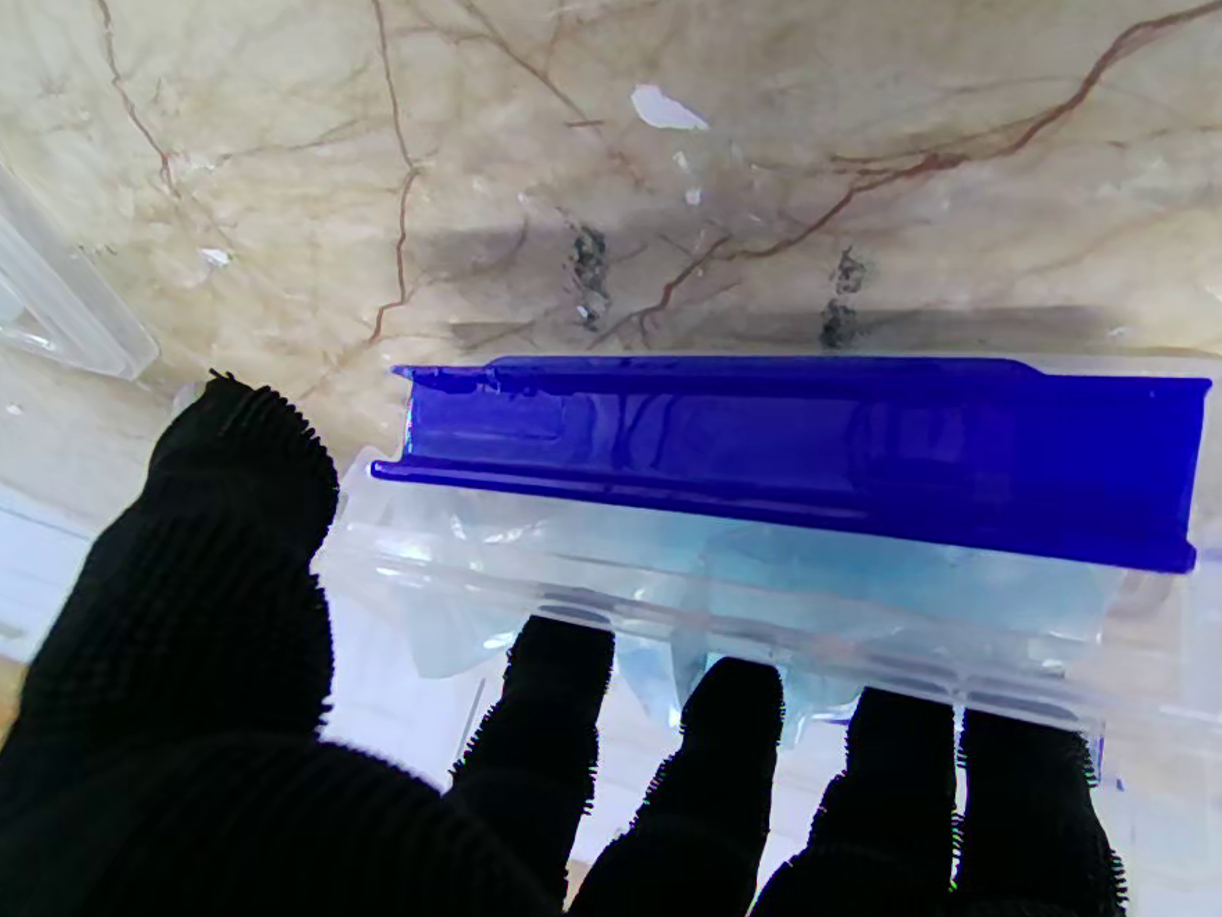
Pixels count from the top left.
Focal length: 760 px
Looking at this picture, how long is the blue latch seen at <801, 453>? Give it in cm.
Taking its longest dimension, the blue latch seen at <801, 453> measures about 14.1 centimetres.

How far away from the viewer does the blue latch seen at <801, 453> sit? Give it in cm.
From the viewpoint of this photo, the blue latch seen at <801, 453> is 12.2 centimetres away.

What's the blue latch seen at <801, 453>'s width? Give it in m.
The blue latch seen at <801, 453> is roughly 0.028 metres across.

